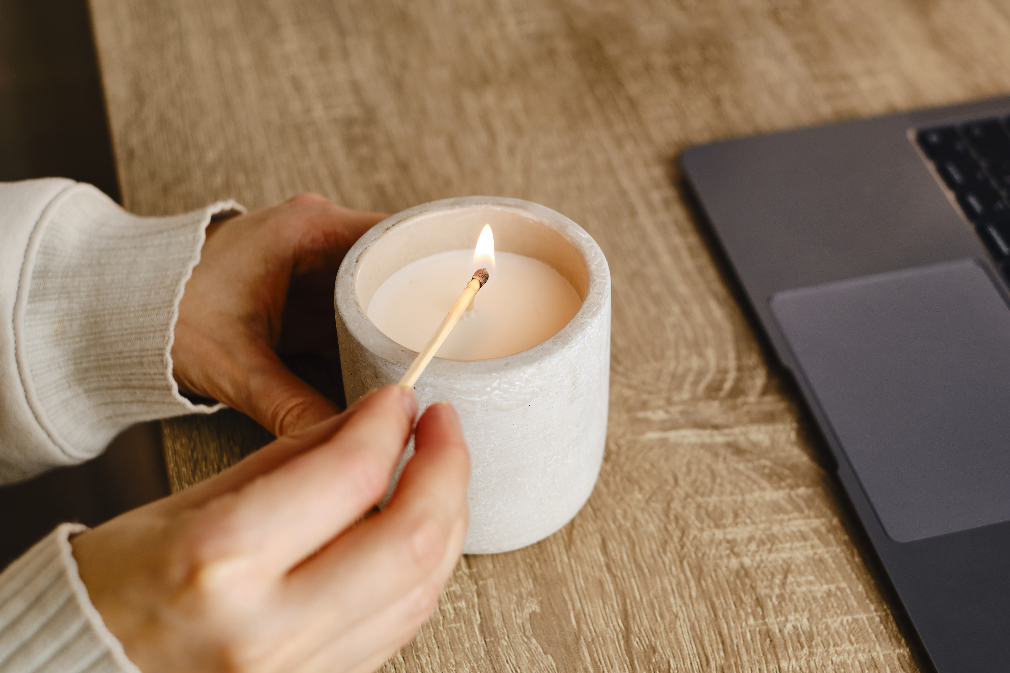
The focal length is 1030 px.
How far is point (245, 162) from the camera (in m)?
0.451
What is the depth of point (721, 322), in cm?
39.4
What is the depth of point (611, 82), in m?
0.490
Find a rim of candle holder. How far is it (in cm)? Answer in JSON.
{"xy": [489, 365], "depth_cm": 26.0}
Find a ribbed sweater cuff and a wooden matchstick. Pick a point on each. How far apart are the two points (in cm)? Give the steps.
Ribbed sweater cuff: at (103, 316), depth ≈ 35.0 cm
Wooden matchstick: at (445, 328), depth ≈ 26.3 cm
Offset in the image plane ≈ 12.1 cm
Depth offset = 35.0 - 26.3 = 8.7 cm
Distance = sqrt(offset in the image plane^2 + depth offset^2) = sqrt(12.1^2 + 8.7^2) = 14.9 cm
